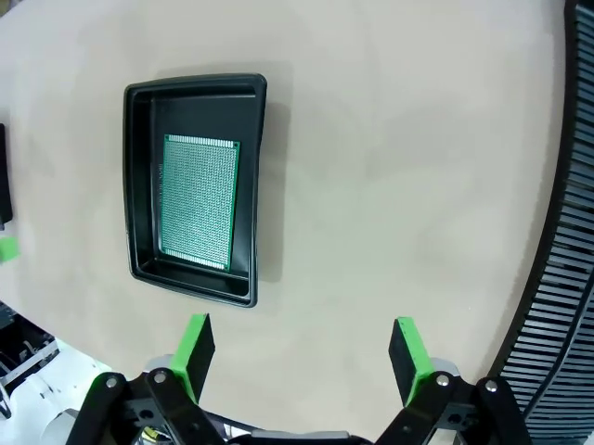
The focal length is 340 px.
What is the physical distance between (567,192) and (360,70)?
0.182 meters

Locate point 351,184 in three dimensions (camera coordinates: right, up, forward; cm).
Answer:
(4.2, 3.6, 25.4)

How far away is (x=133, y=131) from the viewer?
0.267 metres

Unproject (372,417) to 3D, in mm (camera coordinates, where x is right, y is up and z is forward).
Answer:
(81, -200, 311)

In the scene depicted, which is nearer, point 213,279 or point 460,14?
point 460,14

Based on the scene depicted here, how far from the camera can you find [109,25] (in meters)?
0.274

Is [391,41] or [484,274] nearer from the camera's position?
[391,41]

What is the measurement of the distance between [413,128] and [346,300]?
0.504 feet

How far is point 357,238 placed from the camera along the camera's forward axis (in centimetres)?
26.5

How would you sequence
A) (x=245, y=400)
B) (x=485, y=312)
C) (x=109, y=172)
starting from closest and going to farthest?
1. (x=485, y=312)
2. (x=109, y=172)
3. (x=245, y=400)

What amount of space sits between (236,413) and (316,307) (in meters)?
0.199

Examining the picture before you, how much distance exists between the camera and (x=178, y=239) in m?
0.313

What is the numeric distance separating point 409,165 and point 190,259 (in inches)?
8.63

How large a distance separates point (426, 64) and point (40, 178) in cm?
48.8

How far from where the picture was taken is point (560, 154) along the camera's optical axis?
0.194 m

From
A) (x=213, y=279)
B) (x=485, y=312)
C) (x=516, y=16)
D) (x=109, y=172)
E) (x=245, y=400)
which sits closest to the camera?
(x=516, y=16)

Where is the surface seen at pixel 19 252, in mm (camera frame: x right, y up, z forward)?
(-488, -38, 438)

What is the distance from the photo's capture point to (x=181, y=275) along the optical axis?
305mm

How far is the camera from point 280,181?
10.63 inches

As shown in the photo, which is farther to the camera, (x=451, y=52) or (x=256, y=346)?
(x=256, y=346)

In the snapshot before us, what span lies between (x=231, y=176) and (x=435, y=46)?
0.649 feet

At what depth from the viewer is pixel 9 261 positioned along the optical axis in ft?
1.524

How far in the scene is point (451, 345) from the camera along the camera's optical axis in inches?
10.42
